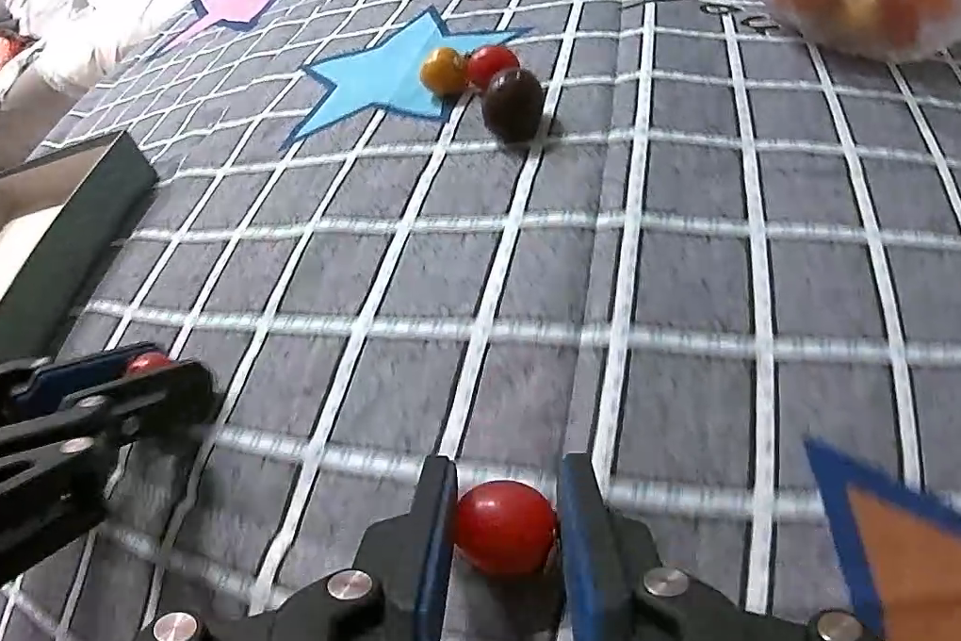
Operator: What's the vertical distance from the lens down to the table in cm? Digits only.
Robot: 12.9
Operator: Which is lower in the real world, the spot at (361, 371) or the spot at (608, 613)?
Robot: spot at (361, 371)
